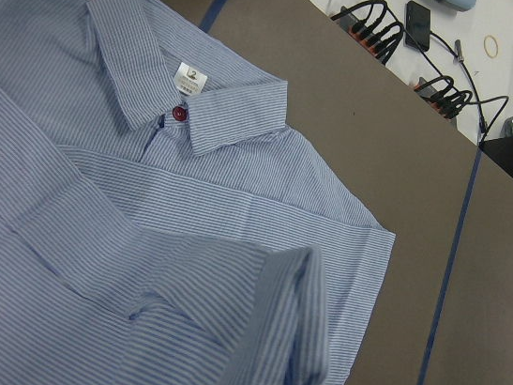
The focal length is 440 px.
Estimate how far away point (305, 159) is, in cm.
43.4
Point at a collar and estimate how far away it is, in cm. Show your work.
Location: (191, 99)
Endpoints: (96, 31), (254, 135)
Apparent size = √((254 − 96)² + (135 − 31)²) = 189 px
Actual size ≈ 15.3 cm
Depth = focal length × actual size / apparent size = 440 × 15.3 / 189 = 35.6 cm
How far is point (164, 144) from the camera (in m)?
0.362
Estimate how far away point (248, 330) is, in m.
0.171
